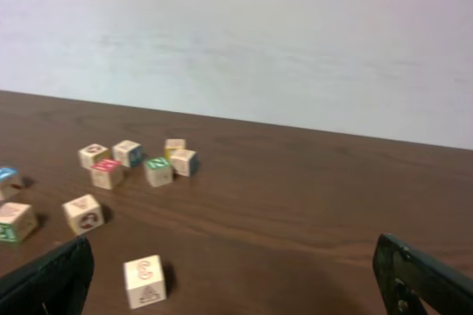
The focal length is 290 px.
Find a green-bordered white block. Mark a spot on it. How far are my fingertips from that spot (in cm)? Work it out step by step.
Where the fingertips would meet: at (227, 260), depth: about 9.5 cm
Green-bordered white block: at (11, 222), depth: about 29.5 cm
Forward = object depth - fingertip depth = 29.5 - 9.5 = 20.0 cm
Right of the fingertips: about -22.6 cm
Down from the fingertips: about 3.5 cm
Distance = sqrt(forward^2 + right^2 + down^2) = sqrt(20.0^2 + (-22.6)^2 + 3.5^2) = 30.4 cm
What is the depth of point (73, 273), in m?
0.08
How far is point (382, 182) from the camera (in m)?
0.44
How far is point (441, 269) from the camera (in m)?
0.07
